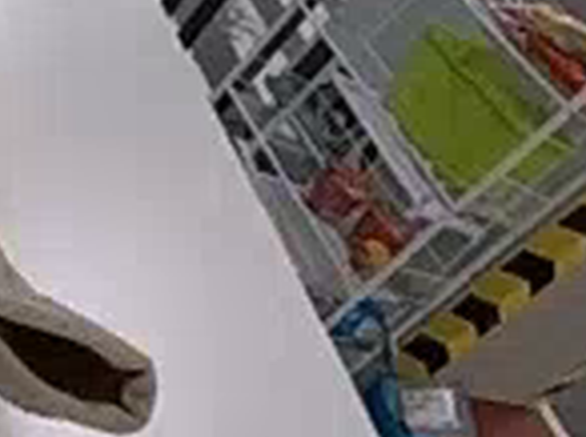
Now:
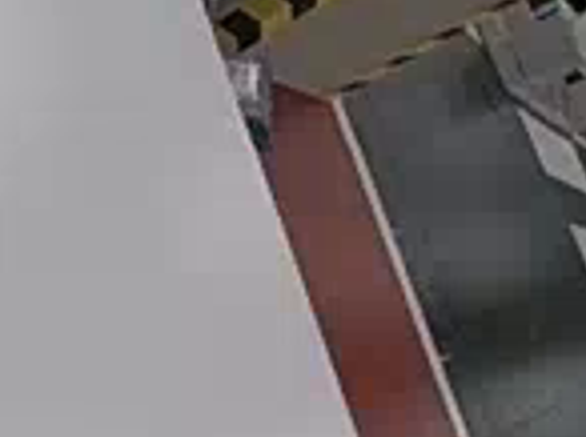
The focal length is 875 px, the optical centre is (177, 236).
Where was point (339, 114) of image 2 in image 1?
[548, 418]
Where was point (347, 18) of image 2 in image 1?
[537, 327]
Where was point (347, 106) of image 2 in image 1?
[555, 408]
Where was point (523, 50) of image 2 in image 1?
out of view
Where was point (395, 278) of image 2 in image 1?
out of view
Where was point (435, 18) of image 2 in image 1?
out of view
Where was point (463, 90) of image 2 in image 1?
out of view
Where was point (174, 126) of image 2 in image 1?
out of view
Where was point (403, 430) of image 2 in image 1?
out of view
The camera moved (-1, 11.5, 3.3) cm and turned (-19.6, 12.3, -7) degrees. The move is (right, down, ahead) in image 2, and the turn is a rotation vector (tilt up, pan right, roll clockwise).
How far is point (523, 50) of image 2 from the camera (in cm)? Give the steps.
Same point in image 1: out of view, so can't triangulate
Estimated depth ≈ 651.8 cm
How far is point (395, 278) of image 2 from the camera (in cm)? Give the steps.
Same point in image 1: out of view, so can't triangulate
Estimated depth ≈ 319.1 cm
